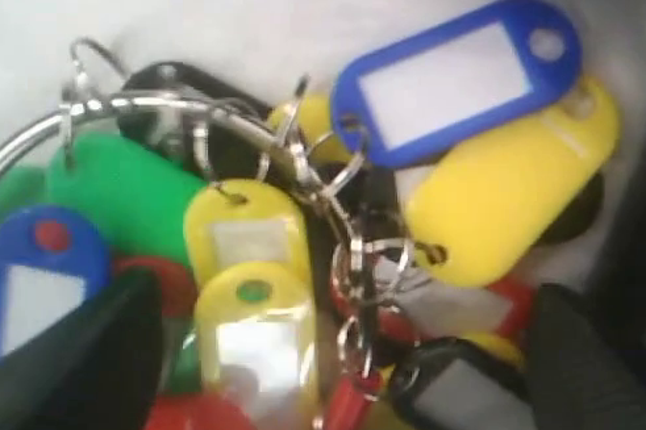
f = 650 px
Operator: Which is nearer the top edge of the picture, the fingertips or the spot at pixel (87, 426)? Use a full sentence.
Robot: The fingertips are nearer the top of the picture than the spot at pixel (87, 426).
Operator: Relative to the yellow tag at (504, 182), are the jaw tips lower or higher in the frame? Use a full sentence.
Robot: The jaw tips are lower in the frame.
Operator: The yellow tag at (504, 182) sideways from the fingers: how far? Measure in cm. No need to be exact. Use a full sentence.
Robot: The left-right offset of the yellow tag at (504, 182) with respect to the end effector is 3 centimetres to the right.
